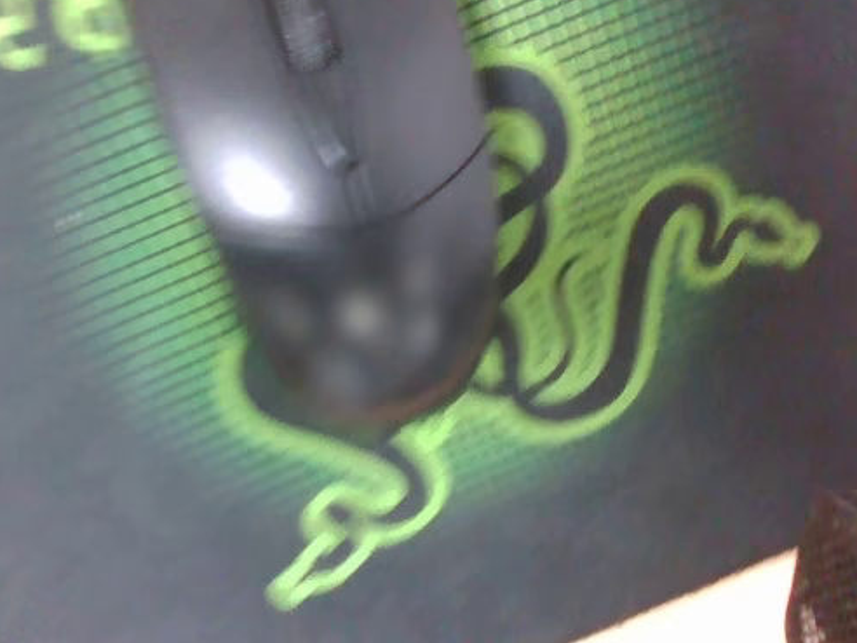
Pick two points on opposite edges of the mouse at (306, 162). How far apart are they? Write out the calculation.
True span ~ 5.4 cm
Edge pixels: (197, 199), (481, 105)
Span in the image = sqrt((481 - 197)**2 + (199 - 105)**2) = 299 px
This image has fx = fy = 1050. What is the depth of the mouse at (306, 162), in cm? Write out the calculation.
Distance from the camera = focal length * true span / span in the image = 1050 * 5.4 / 299 = 19.0 cm
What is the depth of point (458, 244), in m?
0.194
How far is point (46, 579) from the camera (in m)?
0.240
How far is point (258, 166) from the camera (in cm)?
18.4
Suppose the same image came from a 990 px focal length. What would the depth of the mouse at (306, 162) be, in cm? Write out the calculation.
Distance from the camera = focal length * true span / span in the image = 990 * 5.4 / 299 = 17.9 cm
